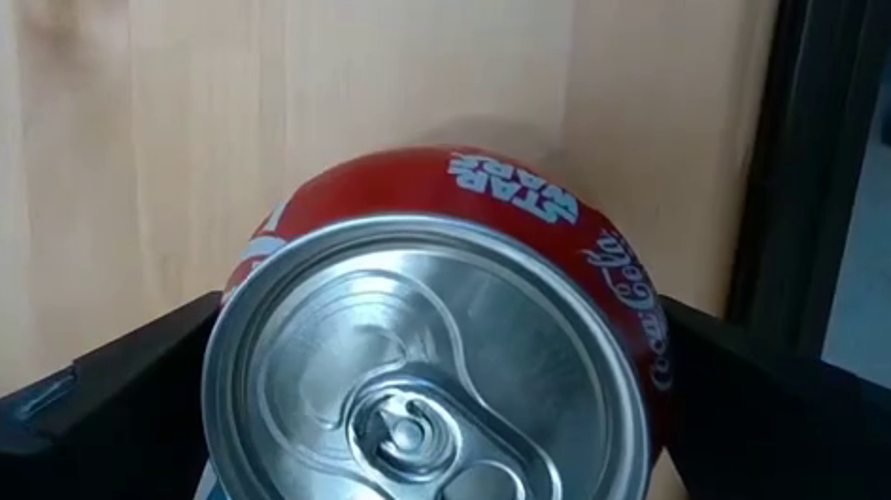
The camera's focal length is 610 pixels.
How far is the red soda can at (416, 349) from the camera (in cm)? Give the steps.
Physical size ≈ 6.1 cm
Opposite edges: (208, 349), (665, 349)
Size in the image = 665 − 208 = 457 px
Depth = focal length × physical size ÷ size in the image = 610 × 6.1 ÷ 457 = 8.1 cm
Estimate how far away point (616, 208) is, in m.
0.182
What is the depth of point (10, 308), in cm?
24.6
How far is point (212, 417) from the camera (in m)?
0.086
